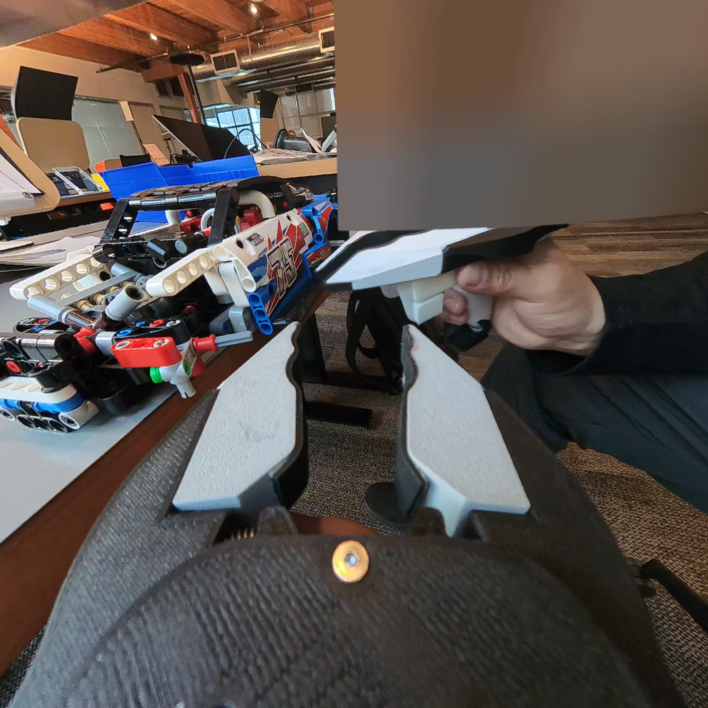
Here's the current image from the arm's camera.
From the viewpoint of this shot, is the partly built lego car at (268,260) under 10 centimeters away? No.
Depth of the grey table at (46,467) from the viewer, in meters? 0.098 meters.
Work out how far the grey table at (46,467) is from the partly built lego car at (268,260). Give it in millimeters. 118 millimeters.
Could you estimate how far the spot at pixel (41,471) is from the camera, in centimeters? 9.7 centimeters.
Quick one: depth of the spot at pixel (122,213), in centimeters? 16.6 centimeters.
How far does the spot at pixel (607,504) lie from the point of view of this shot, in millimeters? 724 millimeters.
